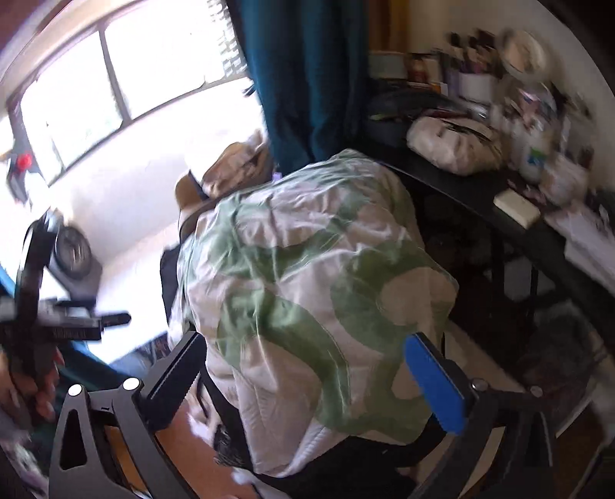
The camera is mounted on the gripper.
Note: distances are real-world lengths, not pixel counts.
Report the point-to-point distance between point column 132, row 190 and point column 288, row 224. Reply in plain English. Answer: Around 196.4 centimeters, point to point.
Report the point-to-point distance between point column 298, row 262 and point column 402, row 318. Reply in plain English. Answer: Around 13.6 centimeters, point to point.
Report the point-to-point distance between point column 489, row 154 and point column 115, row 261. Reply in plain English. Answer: Around 257.6 centimeters, point to point.
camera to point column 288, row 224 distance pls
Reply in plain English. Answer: Estimated at 30.2 centimeters.
